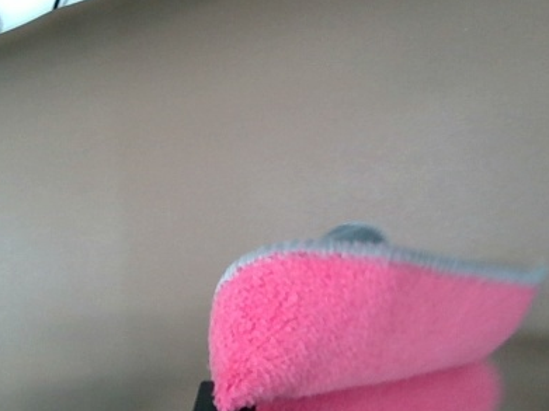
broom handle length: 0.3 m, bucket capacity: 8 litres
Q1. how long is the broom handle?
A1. the broom handle is 0.3 m long.

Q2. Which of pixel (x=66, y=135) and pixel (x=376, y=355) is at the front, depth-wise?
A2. Pixel (x=376, y=355).

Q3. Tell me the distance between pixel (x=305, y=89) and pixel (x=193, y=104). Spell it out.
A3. Thirteen centimetres.

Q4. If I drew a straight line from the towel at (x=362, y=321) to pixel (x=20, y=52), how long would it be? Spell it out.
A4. Seventy-two centimetres.

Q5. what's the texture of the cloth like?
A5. soft, fluffy pile

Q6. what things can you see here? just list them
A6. a folded fluffy cloth, a plain flat surface behind it

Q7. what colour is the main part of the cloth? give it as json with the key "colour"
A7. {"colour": "pink"}

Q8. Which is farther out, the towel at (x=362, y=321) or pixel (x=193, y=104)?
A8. Pixel (x=193, y=104).

